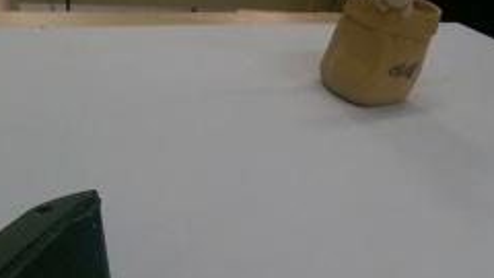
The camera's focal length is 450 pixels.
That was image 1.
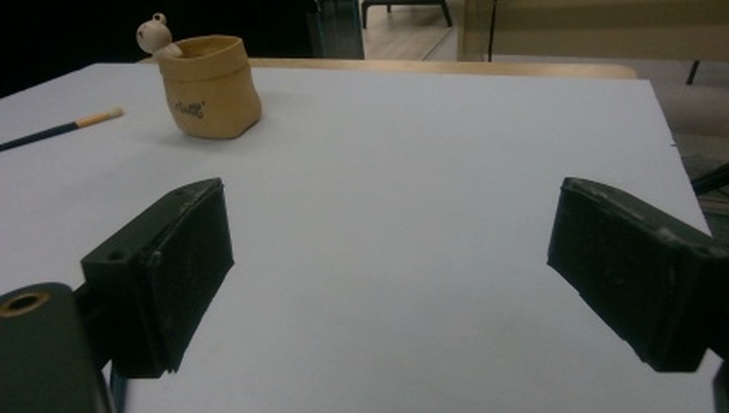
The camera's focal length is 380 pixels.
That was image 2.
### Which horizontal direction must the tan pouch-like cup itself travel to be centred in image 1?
left

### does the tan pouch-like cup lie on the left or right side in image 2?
left

